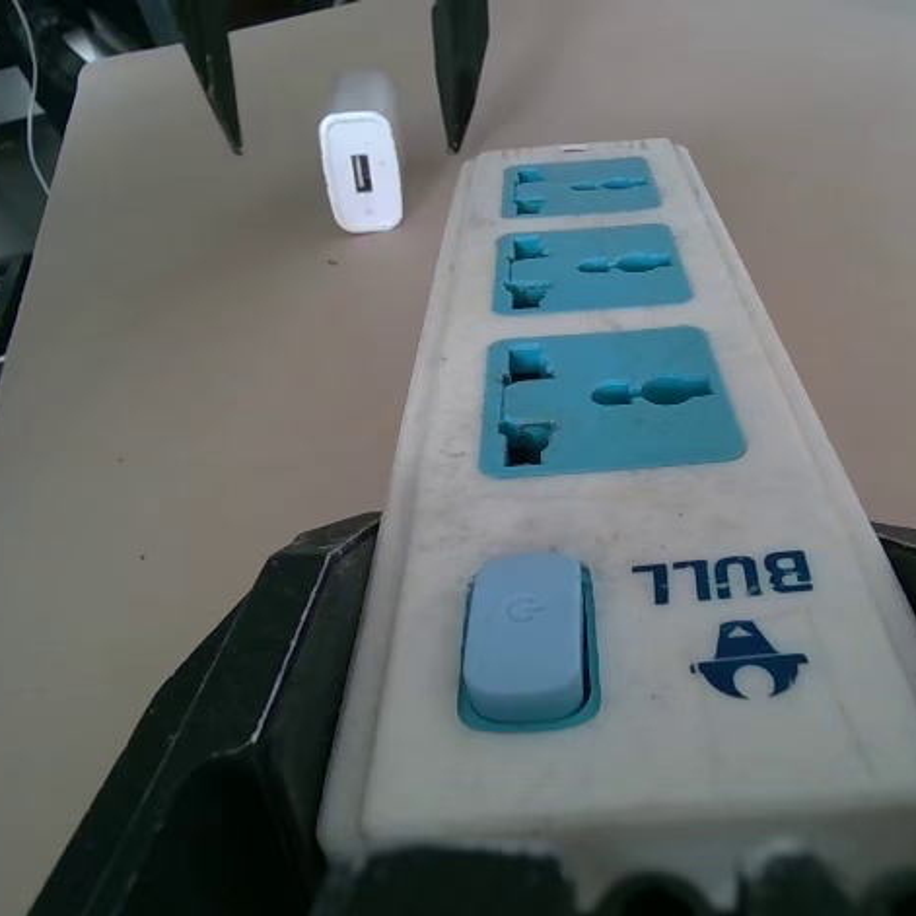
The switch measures 11mm across.
